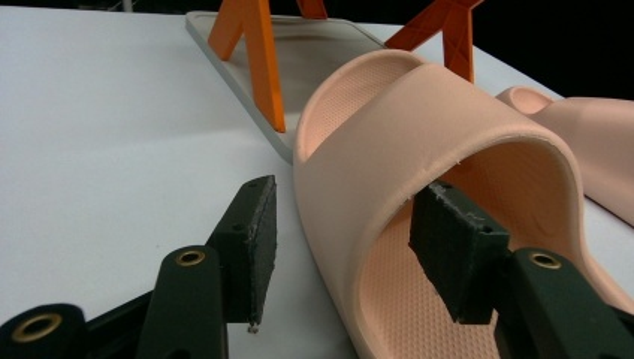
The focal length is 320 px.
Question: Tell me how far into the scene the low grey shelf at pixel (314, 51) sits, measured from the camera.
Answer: About 13.8 in

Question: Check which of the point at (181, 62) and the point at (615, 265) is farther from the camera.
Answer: The point at (181, 62)

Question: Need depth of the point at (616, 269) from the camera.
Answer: About 8.7 in

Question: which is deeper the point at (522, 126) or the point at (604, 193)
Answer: The point at (604, 193)

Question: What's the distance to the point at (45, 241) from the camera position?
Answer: About 5.6 in

